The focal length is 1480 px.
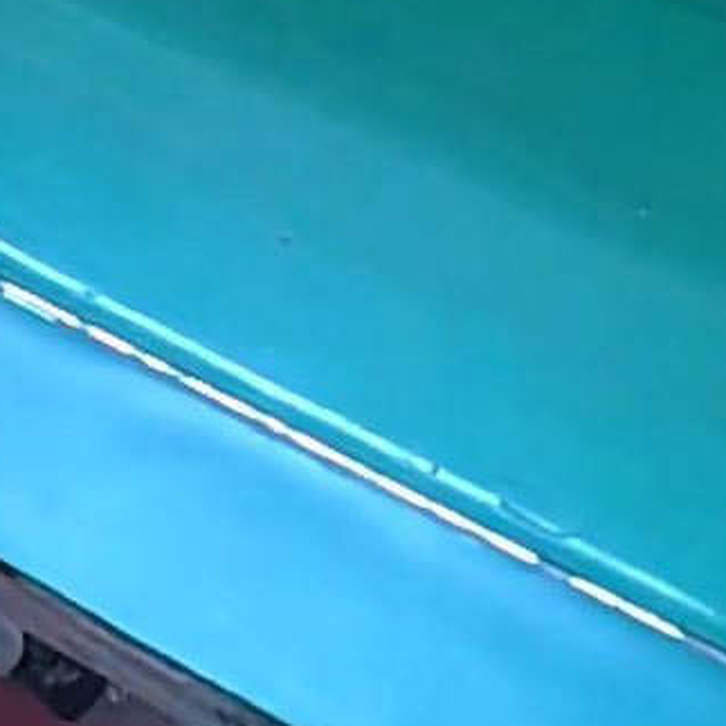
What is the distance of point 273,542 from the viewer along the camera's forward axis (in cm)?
29.2

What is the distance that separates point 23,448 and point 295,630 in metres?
0.067

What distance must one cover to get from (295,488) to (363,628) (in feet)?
0.099

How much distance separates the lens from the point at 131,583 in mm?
291

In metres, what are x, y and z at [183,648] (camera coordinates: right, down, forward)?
(-0.035, 0.055, 0.289)

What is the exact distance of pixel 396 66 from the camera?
38.4 cm

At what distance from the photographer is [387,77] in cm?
38.7

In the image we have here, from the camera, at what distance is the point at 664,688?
0.943 feet

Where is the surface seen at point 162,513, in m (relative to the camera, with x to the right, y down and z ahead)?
(-0.040, 0.030, 0.295)

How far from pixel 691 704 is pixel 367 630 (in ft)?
0.206

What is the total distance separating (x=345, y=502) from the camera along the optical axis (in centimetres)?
29.5

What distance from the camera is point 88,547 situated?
0.293 m

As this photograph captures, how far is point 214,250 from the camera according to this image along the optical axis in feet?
1.750

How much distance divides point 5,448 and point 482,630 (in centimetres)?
10.2

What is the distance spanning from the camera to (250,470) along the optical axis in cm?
29.9

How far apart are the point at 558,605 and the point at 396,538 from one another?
0.111 ft

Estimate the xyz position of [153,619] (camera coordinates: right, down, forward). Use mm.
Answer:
(-41, 50, 290)
